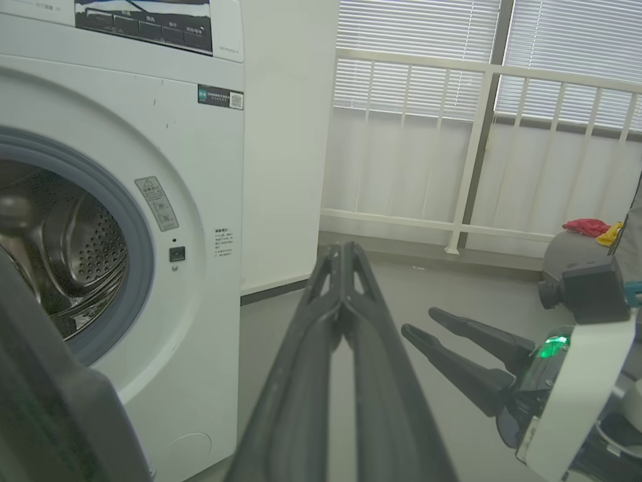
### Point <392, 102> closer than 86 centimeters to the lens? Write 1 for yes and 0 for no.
0

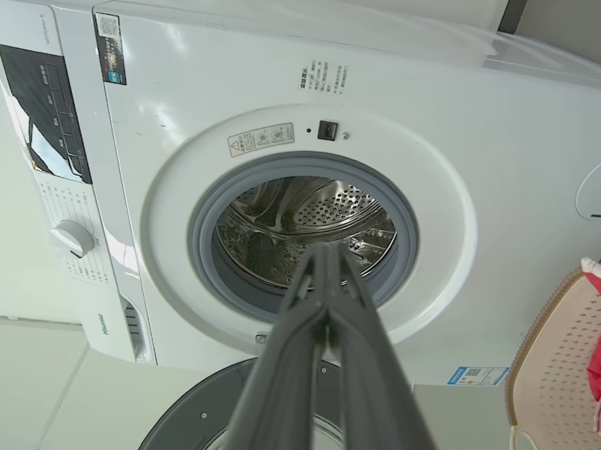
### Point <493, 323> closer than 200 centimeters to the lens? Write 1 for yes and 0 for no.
1

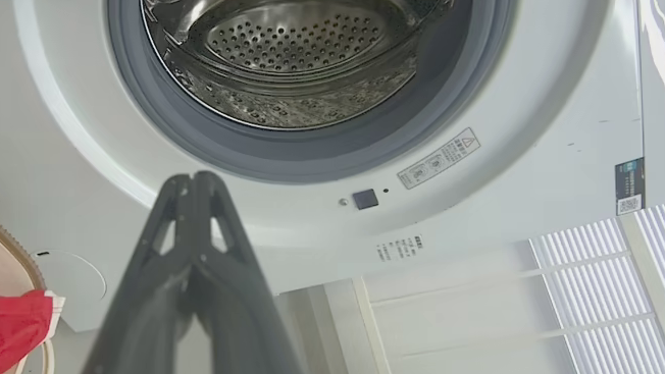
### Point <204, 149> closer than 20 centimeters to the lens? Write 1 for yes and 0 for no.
0

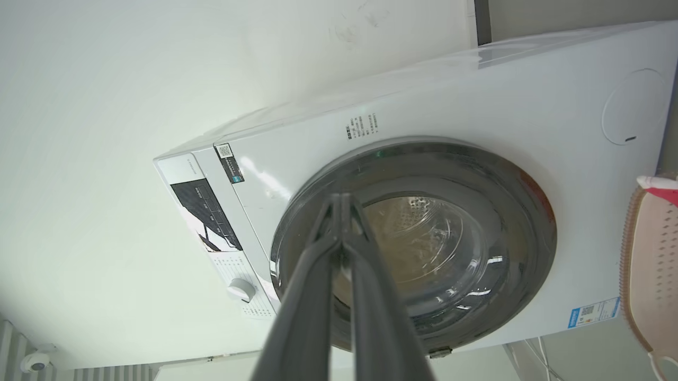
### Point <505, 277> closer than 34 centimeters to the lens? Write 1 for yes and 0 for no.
0

